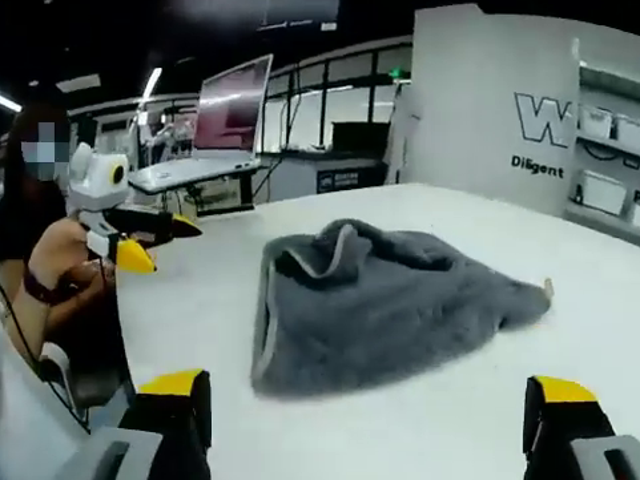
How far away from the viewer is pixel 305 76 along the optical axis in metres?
4.45

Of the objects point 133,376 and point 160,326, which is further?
point 160,326

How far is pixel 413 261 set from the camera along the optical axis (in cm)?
35.8

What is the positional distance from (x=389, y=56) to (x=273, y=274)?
403.2 centimetres

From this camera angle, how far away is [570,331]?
0.22 m

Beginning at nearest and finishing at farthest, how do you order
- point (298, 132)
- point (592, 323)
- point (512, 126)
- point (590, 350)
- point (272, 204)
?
1. point (590, 350)
2. point (592, 323)
3. point (272, 204)
4. point (512, 126)
5. point (298, 132)

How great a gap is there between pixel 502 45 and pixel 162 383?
3139mm

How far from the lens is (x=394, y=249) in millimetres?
379

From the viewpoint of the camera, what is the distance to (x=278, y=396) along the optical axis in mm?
190

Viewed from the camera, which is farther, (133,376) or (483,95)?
(483,95)

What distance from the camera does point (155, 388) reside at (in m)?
0.08

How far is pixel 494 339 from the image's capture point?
235 mm

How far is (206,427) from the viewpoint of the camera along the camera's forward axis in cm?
8.0

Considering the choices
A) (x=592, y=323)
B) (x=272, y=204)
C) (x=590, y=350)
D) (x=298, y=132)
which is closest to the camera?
(x=590, y=350)

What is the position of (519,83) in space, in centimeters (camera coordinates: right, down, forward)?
(178.4, -151.7, 182.8)

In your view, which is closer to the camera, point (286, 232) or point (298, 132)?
point (286, 232)

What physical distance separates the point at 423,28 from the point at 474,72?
30.81 inches

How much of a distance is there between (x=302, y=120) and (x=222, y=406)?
16.840ft

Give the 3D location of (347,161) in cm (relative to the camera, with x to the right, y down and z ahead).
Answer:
(24.7, -72.8, 252.9)

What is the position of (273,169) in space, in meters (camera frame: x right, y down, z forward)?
(-0.474, -0.699, 2.727)

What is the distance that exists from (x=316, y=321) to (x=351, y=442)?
12.3 cm

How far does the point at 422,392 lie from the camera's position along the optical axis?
0.19 metres

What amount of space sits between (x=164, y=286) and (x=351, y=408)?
0.973ft
